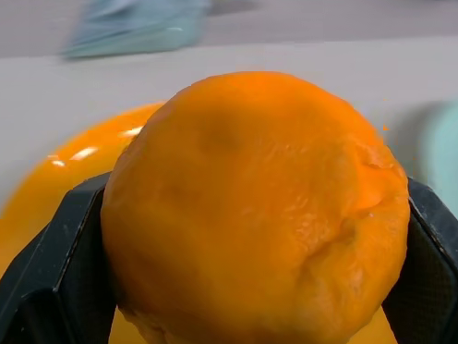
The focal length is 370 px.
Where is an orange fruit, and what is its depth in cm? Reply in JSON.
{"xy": [257, 219], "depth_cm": 5.8}
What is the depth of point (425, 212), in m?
0.069
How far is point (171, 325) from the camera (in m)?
0.061
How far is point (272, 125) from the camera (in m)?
0.066
